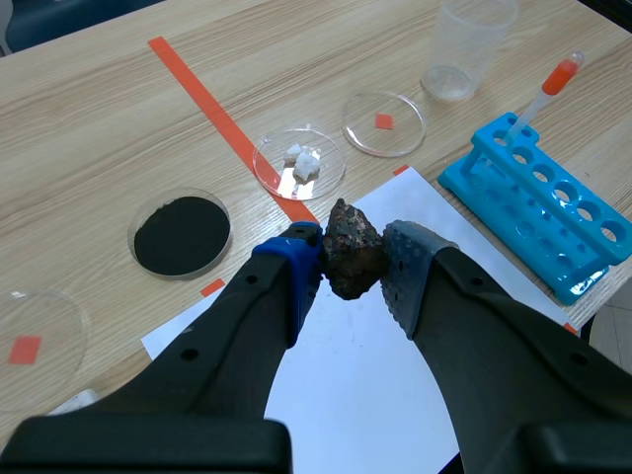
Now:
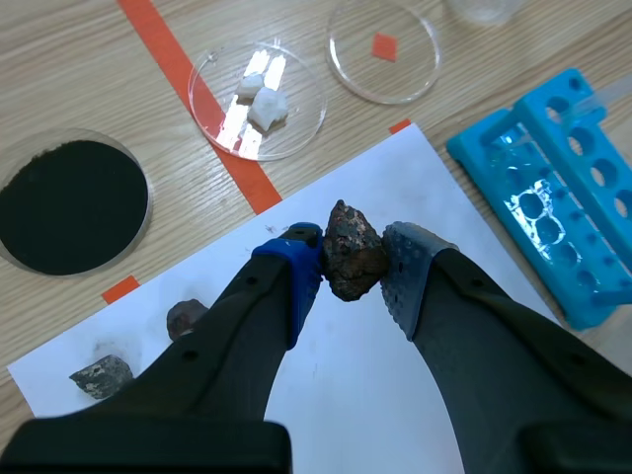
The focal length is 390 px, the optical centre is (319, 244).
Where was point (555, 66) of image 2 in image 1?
hidden
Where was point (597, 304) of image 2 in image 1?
[578, 279]
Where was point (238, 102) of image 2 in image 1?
[286, 165]
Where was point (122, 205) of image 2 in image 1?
[213, 233]
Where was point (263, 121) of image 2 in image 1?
[303, 174]
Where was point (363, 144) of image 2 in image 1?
[375, 184]
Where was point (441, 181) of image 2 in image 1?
[437, 203]
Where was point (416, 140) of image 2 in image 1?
[414, 178]
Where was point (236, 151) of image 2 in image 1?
[286, 195]
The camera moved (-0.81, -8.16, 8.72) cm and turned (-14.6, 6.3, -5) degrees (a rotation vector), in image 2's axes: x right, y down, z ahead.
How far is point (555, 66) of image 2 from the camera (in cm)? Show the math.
In image 1: hidden, so can't triangulate
Depth by eye ≈ 33.0 cm
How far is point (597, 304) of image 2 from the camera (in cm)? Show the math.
In image 1: (578, 279)
Lens distortion: small
Corrected for the turn = (578, 279) rotated by (14.6, -6.3, 5) degrees = (521, 199)
Shift in y = 199 − 304 = -105 px
Pixels from centre = 199 − 244 = -45 px
Depth = (focal length × move down − pixels from centre × move ahead) / shift = (390 × (-8.16) − (-45) × 8.72) / (-105) = (-3182.4 − (-392.4)) / (-105) = -2790 / (-105) = 26.6 cm
